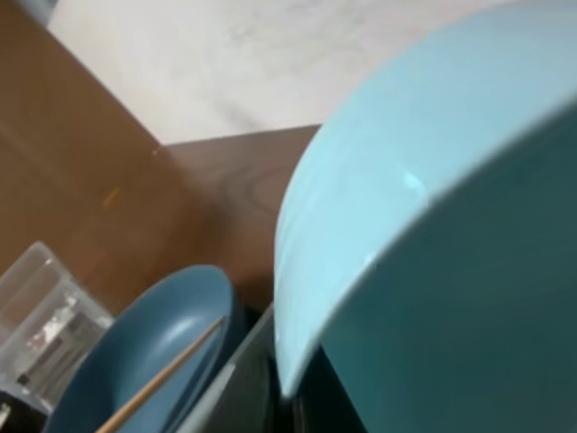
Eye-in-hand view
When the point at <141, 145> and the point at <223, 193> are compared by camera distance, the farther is the point at <141, 145>.
